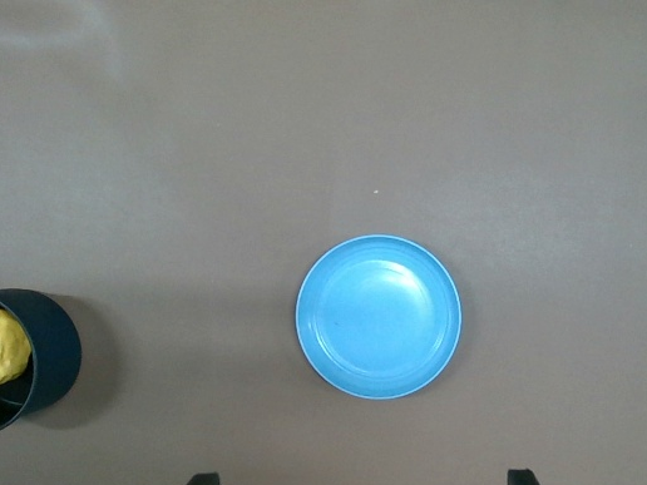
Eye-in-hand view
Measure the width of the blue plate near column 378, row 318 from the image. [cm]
19.9
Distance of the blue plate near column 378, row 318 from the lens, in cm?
59.3
